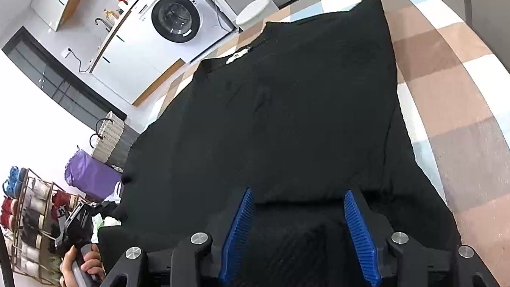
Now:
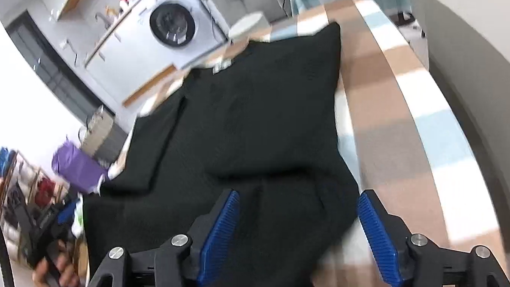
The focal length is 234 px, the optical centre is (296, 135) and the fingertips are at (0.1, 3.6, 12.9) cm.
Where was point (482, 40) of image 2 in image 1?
out of view
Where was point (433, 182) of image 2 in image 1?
out of view
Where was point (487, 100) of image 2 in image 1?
out of view
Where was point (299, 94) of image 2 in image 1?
[346, 87]
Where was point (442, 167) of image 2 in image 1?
out of view
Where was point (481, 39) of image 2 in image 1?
out of view
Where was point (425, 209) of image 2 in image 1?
out of view
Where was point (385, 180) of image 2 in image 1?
[475, 201]
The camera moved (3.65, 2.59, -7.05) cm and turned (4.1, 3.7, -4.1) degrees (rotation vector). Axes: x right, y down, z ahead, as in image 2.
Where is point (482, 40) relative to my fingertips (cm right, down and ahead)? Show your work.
Same point in image 1: out of view, so can't triangulate
Estimated depth: about 17.8 cm
Right of the camera: about 20.4 cm
Down from the camera: about -10.5 cm
From the fingertips = (right, down, depth) - fingertips = (20.4, -10.5, 17.8) - (0.1, 3.6, 12.9) = (20.3, -14.1, 4.9) cm
Between the fingers? no
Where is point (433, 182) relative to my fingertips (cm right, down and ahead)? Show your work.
Same point in image 1: out of view, so can't triangulate
Estimated depth: about 18.3 cm
Right of the camera: about 12.5 cm
Down from the camera: about 4.3 cm
From the fingertips = (right, down, depth) - fingertips = (12.5, 4.3, 18.3) - (0.1, 3.6, 12.9) = (12.4, 0.7, 5.4) cm
Between the fingers? no
